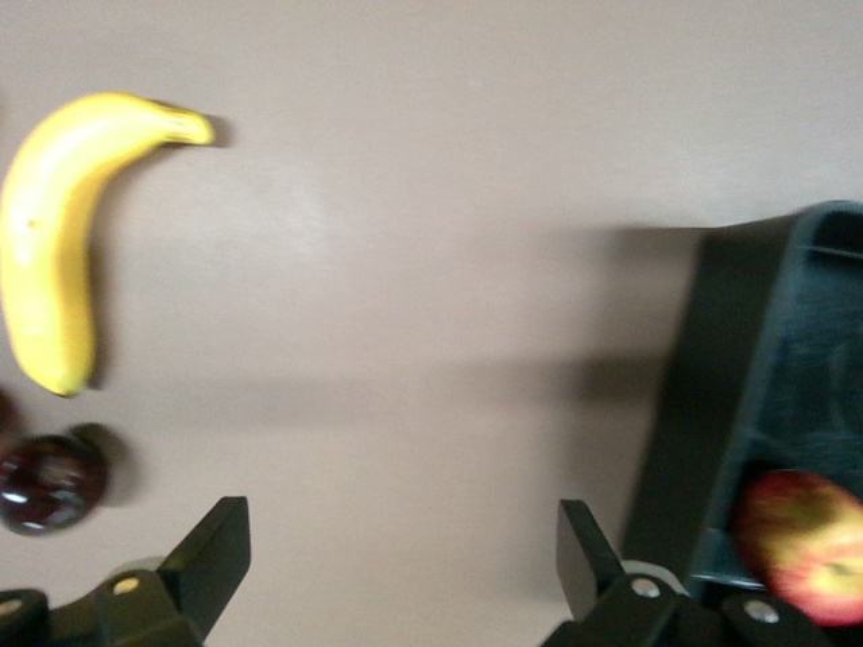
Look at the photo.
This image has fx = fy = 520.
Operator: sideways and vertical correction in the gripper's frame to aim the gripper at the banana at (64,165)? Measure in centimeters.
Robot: 19.2cm left; 14.1cm up
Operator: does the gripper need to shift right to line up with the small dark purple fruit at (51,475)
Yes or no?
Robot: No
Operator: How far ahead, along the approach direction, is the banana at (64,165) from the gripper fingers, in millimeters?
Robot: 129mm
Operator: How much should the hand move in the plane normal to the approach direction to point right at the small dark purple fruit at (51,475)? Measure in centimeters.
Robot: 21.5cm left; 3.6cm down
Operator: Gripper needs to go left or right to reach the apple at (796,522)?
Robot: Right
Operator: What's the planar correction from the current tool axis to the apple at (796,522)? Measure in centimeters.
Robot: 20.1cm right; 4.9cm down
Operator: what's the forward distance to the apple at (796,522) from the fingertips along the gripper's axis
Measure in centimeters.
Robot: 10.6cm
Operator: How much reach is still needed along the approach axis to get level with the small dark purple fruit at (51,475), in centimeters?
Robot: 13.7cm
